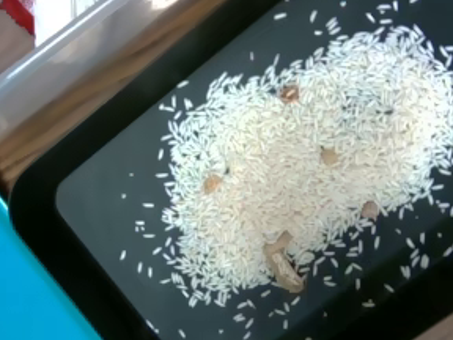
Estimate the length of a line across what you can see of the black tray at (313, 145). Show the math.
Actual size ≈ 19.3 cm
Endpoints: (219, 9), (434, 322)
Size in pixels = sqrt((434 - 219)^2 + (322 - 9)^2) = 380 px
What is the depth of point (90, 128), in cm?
27.7
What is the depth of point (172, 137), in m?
0.290
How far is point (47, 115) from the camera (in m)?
0.297
